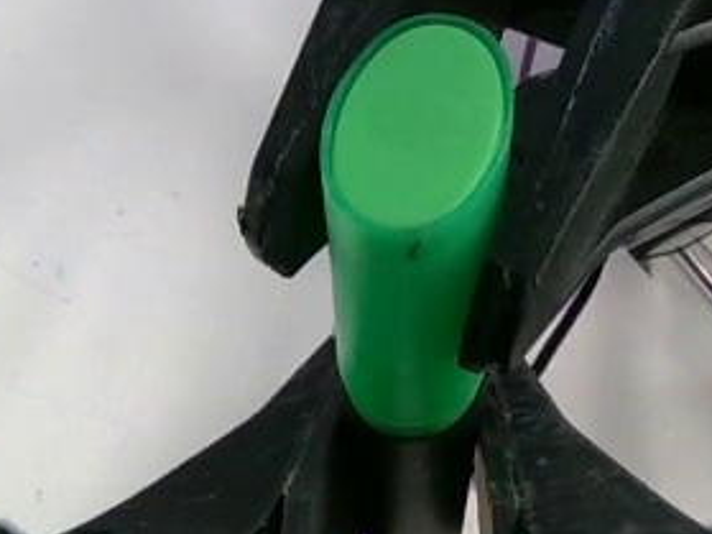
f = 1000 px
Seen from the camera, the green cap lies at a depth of 83 mm.
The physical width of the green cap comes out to 15 mm.
